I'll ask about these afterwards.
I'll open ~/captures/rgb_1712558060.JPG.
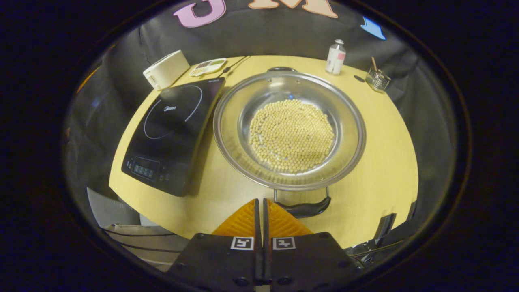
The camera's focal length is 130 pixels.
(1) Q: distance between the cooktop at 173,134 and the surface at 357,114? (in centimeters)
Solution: 38.4 centimetres.
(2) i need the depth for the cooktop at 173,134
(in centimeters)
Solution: 22.6 centimetres.
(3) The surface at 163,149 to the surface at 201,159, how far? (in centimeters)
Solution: 8.9 centimetres.
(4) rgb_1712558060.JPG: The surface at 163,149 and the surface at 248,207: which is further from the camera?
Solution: The surface at 163,149.
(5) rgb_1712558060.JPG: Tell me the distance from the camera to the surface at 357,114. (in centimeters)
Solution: 19.8 centimetres.
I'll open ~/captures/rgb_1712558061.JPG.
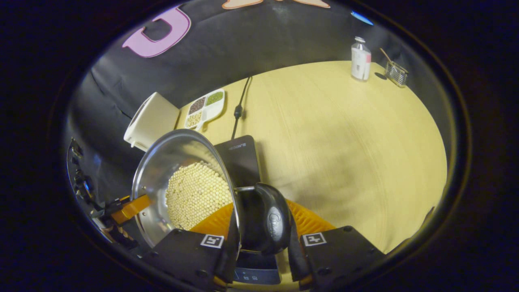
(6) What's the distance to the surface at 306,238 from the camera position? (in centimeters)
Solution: 6.0 centimetres.
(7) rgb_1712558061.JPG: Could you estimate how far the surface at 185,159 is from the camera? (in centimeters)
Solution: 22.1 centimetres.
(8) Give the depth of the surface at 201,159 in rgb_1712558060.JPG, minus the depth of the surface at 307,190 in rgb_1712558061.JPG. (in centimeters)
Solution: 5.5 centimetres.
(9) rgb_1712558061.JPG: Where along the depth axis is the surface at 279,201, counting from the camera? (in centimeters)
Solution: 10.7 centimetres.
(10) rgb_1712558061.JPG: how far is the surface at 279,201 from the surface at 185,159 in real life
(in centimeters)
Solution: 20.0 centimetres.
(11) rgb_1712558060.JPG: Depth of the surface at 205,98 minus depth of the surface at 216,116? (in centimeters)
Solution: 5.4 centimetres.
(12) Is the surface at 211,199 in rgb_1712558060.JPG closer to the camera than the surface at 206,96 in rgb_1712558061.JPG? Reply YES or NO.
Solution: YES.
